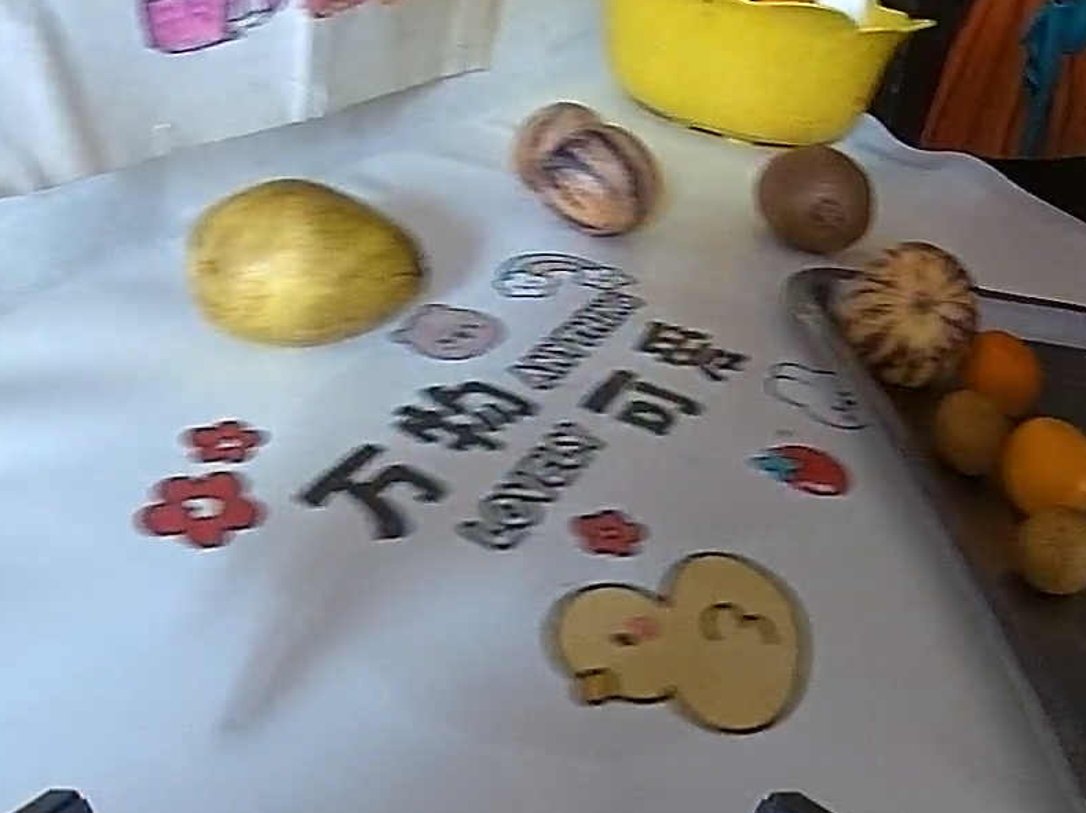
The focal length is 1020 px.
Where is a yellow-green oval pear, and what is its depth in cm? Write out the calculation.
Pixel: (303, 264)
Edges: (187, 263), (426, 263)
Span in the image = 426 - 187 = 239 px
Physical span ≈ 7.3 cm
Distance = focal length * physical span / span in the image = 1020 * 7.3 / 239 = 31.2 cm
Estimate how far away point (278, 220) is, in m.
0.285
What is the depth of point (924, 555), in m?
0.266
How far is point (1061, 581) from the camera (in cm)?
24.5
